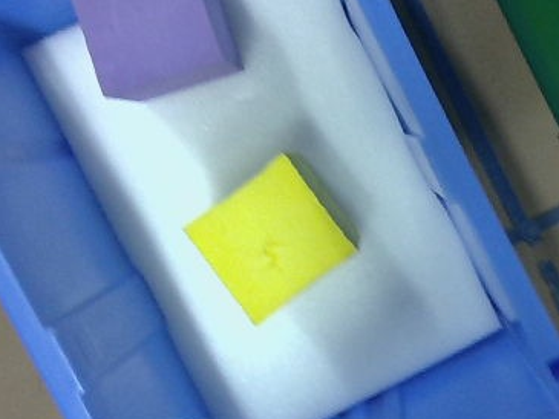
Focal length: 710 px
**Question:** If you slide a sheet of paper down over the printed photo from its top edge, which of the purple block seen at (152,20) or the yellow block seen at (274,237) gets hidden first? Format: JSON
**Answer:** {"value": "the purple block"}

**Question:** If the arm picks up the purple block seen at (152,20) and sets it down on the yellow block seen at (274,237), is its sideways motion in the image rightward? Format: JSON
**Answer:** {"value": "yes"}

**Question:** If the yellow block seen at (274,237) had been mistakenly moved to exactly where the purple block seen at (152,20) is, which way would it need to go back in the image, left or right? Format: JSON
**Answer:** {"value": "right"}

